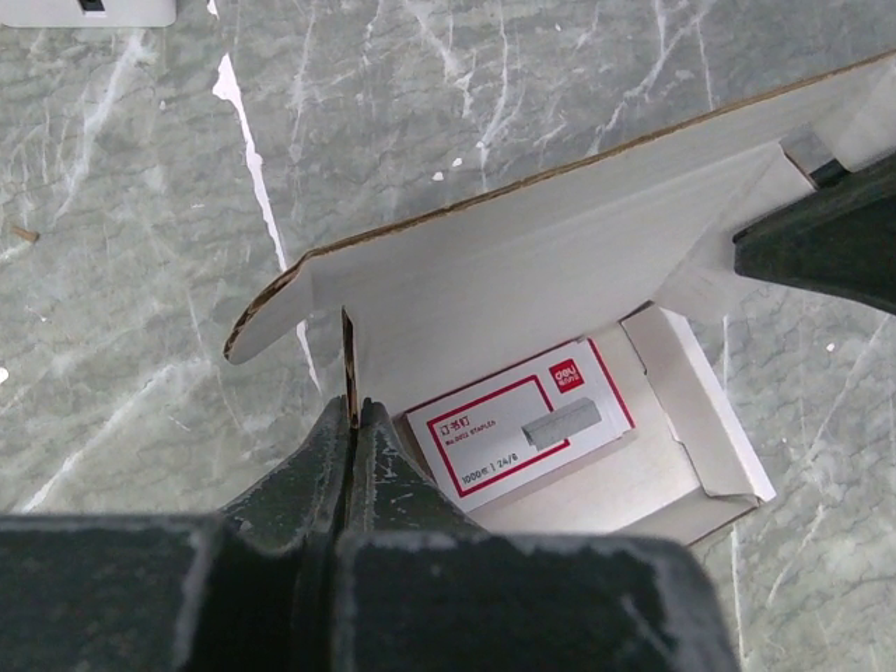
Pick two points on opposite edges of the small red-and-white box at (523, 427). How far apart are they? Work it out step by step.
Real size ~ 3.7 cm
Opposite edges: (498, 374), (545, 473)
Size in pixels = sqrt((545 - 498)**2 + (473 - 374)**2) = 110 px
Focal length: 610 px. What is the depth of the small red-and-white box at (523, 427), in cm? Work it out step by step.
Depth = focal length * real size / size in pixels = 610 * 3.7 / 110 = 20.5 cm
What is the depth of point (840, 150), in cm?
13.7
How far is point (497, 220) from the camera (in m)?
0.113
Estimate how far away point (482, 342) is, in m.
0.172
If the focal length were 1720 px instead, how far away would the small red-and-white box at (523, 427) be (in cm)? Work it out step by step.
Depth = focal length * real size / size in pixels = 1720 * 3.7 / 110 = 57.9 cm
